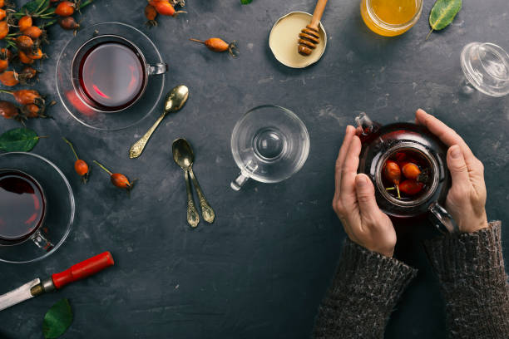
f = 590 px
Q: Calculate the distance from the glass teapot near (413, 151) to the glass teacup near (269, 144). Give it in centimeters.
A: 22.1
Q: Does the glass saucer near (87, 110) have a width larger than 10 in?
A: No.
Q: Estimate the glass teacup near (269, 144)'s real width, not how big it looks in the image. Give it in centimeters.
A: 10.6
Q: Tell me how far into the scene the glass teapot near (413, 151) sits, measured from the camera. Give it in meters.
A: 0.671
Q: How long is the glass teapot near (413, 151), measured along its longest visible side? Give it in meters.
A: 0.171
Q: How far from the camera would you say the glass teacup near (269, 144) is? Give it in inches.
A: 32.4
